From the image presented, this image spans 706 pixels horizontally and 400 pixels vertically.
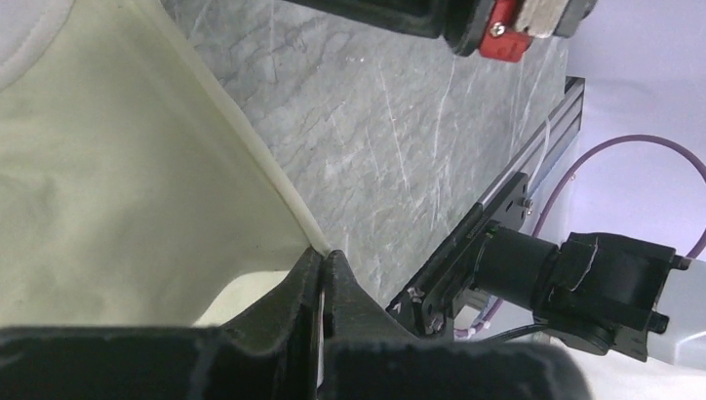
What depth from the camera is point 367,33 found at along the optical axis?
216 mm

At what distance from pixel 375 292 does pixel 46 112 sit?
0.217 meters

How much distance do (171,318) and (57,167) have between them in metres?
0.076

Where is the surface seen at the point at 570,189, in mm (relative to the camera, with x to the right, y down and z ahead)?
(320, -15, 623)

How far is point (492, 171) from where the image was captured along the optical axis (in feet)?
1.287

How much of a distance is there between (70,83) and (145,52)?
0.026 meters

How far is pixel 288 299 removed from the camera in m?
0.095

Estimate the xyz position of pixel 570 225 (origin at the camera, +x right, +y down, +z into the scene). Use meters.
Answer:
(0.338, 0.040, 0.658)

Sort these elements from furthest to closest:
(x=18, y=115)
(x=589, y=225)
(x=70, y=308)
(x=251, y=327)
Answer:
1. (x=589, y=225)
2. (x=70, y=308)
3. (x=18, y=115)
4. (x=251, y=327)

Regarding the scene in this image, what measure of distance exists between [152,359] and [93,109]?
13.0 cm

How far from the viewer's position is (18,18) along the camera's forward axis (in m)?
0.114

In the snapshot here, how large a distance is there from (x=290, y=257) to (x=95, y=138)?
0.094m

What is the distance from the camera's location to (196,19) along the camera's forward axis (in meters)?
0.148

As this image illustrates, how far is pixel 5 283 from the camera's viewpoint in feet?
0.406

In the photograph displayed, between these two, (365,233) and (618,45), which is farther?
(618,45)

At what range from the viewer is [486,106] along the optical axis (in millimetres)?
343

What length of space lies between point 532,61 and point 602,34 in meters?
0.158

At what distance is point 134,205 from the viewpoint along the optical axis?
15.2cm

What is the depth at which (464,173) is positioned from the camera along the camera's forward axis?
34.7cm

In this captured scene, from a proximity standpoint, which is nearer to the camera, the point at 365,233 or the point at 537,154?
the point at 365,233

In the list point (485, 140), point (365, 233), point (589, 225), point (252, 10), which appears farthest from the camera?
point (589, 225)

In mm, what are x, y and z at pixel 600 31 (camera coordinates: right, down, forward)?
(281, -191, 483)

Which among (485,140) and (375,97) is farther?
(485,140)
